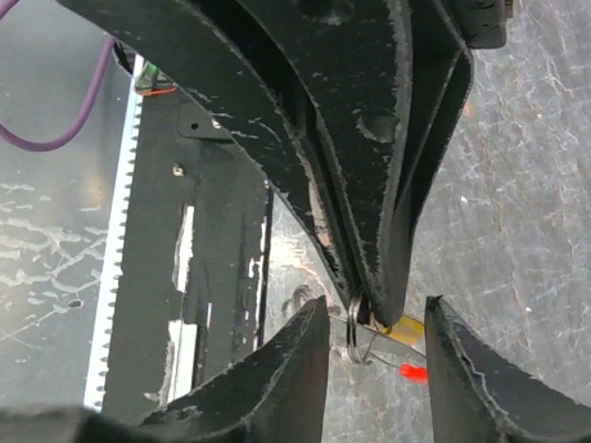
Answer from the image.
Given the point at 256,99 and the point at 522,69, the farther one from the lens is the point at 522,69.
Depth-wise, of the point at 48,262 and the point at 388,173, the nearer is the point at 388,173.
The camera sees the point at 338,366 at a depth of 43 centimeters.
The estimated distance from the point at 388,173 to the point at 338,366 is 34 centimeters.
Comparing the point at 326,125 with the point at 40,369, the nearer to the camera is the point at 326,125.
